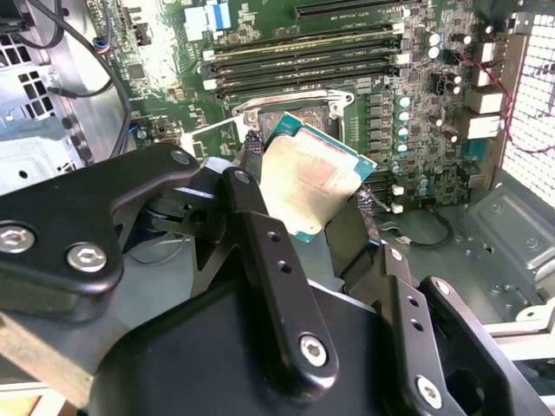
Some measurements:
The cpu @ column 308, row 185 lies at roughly 14.6 cm from the camera.
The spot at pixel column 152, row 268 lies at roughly 32.3 cm from the camera.
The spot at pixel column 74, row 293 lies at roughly 5.6 cm from the camera.
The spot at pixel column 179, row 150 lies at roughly 10.7 cm from the camera.
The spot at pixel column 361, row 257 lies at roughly 12.9 cm from the camera.
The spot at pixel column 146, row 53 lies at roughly 26.9 cm from the camera.
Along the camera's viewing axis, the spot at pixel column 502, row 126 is 26.6 cm out.
